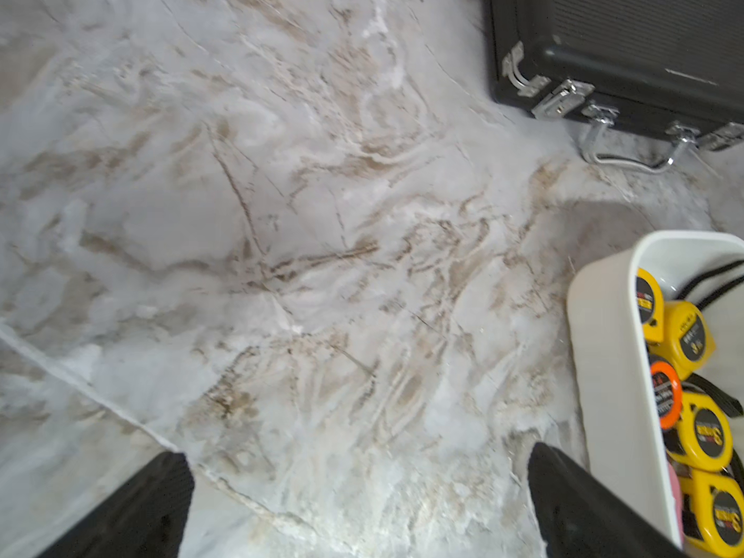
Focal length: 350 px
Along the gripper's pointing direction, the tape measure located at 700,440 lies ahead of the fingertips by 128 mm.
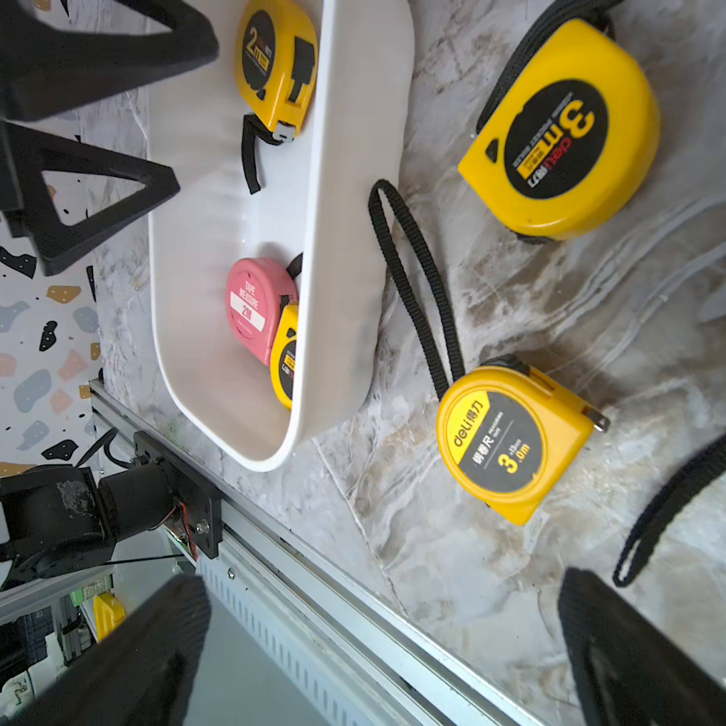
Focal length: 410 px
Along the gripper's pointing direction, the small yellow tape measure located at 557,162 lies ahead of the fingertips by 87 mm.
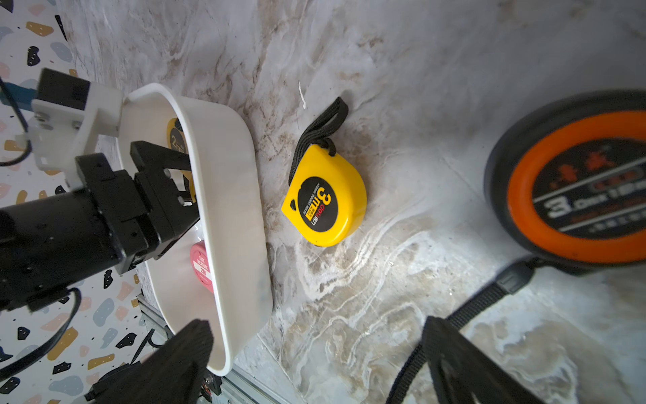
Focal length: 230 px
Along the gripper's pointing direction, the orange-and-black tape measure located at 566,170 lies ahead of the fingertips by 7 mm.
